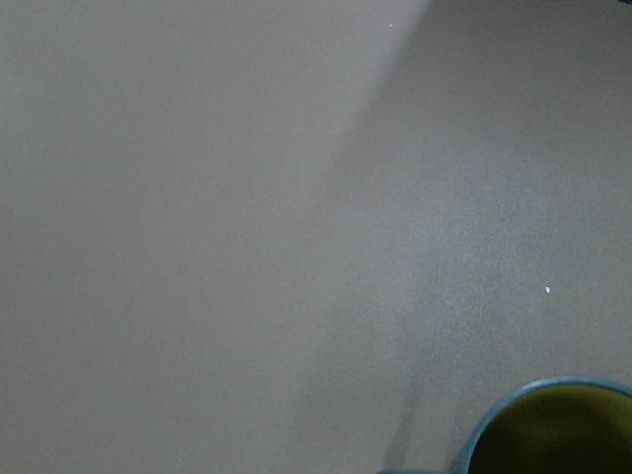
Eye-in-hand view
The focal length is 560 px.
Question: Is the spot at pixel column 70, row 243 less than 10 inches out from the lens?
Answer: no

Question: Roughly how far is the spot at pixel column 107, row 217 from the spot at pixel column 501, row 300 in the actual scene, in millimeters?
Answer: 239 millimeters

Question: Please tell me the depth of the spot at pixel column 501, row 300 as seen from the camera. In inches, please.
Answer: 12.0 inches

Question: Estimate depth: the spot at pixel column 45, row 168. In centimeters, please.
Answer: 36.9 centimeters

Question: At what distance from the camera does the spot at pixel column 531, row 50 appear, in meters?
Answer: 0.387 meters

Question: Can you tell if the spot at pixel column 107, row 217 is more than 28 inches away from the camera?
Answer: no

